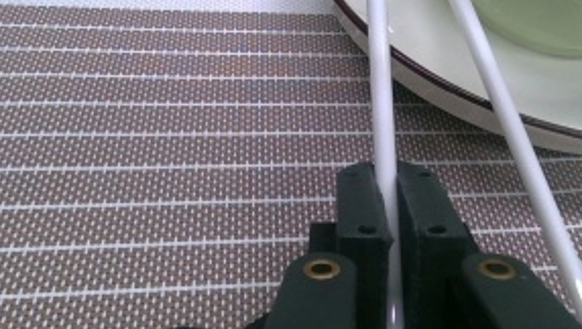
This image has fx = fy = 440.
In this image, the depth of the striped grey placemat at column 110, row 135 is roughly 14.5 cm.
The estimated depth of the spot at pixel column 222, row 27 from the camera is 17.6 cm.
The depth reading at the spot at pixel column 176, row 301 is 11.5 cm.
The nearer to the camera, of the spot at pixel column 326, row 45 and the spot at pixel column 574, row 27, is the spot at pixel column 574, row 27.
